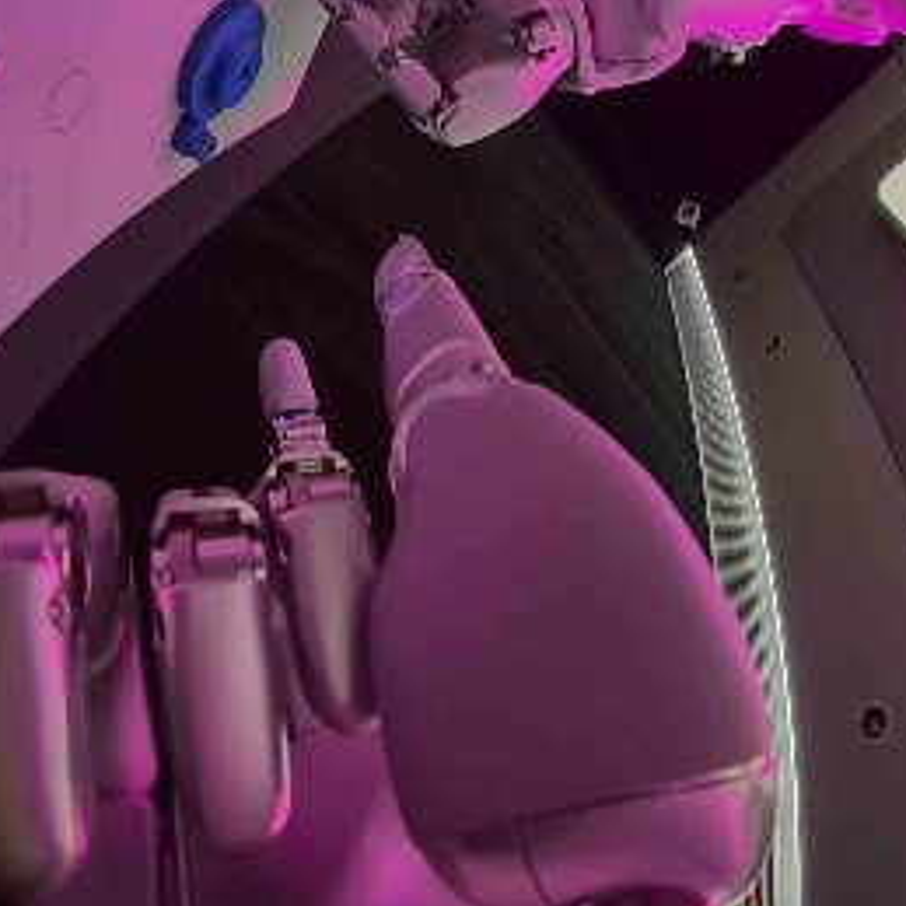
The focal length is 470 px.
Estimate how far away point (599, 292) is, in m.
1.742
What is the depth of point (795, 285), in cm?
200.6
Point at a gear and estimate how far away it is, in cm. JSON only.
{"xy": [218, 71], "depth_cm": 21.0}
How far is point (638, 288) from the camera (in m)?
2.174
